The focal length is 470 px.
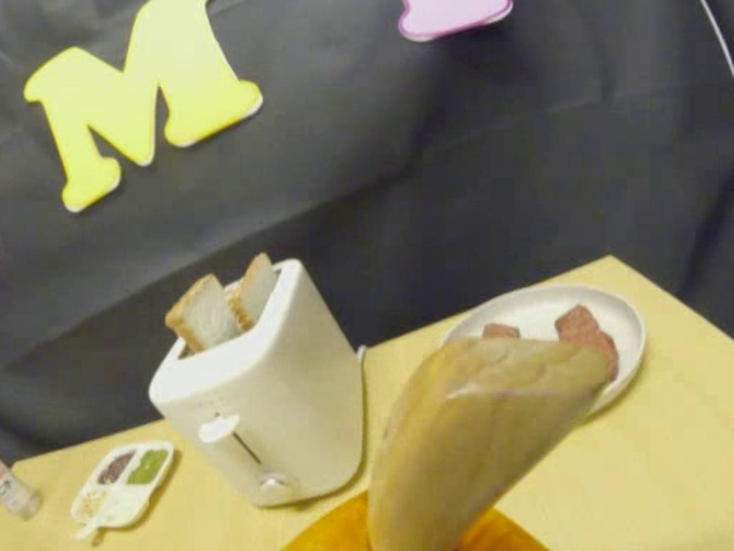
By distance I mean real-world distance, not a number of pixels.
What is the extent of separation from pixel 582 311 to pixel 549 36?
1.430 feet

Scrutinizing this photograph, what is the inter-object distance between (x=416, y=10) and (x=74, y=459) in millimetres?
900

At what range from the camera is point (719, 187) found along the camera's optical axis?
55.2 centimetres

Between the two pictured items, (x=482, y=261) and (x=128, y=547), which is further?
(x=482, y=261)

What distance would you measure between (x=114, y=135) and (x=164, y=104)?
3.69 inches

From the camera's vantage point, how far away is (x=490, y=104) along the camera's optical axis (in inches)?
21.41

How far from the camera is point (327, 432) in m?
0.326

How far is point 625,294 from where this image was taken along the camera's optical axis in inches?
16.43

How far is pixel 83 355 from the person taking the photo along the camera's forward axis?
25.14 inches

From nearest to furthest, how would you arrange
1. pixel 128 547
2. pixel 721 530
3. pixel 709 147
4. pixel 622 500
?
pixel 721 530 < pixel 622 500 < pixel 128 547 < pixel 709 147

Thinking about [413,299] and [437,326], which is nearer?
[437,326]

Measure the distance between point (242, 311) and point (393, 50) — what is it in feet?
1.396

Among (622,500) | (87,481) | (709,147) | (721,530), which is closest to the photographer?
(721,530)

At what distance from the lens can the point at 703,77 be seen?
0.497 meters

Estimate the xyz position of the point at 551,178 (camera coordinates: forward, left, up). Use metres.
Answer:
(0.572, -0.249, 0.155)

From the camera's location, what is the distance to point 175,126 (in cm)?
56.2

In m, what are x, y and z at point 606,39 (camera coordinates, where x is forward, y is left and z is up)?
(0.500, -0.331, 0.398)

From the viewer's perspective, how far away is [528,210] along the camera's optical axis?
23.10 inches

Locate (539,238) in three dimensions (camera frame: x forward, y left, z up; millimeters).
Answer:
(598, -240, 62)

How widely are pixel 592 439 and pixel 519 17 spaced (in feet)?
1.923

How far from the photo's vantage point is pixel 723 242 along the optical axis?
0.580 meters

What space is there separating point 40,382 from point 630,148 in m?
1.065

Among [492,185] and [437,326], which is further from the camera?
[492,185]
